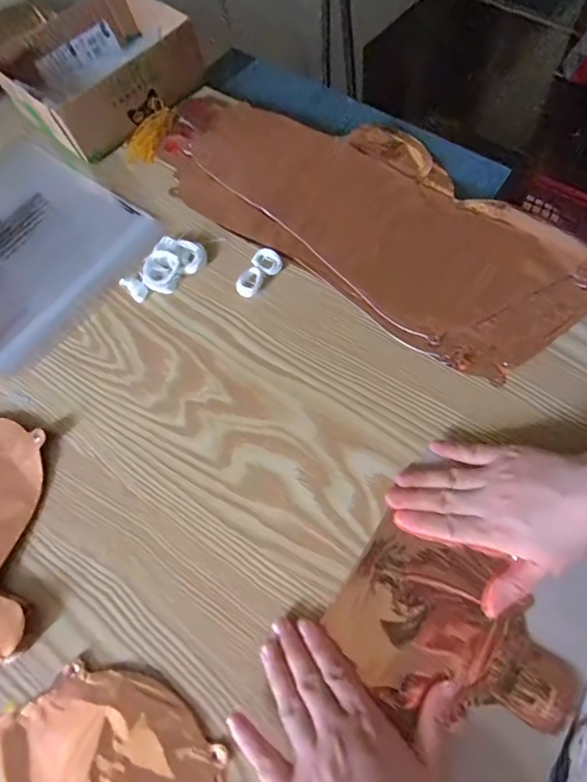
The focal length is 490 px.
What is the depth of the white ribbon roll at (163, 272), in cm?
45.5
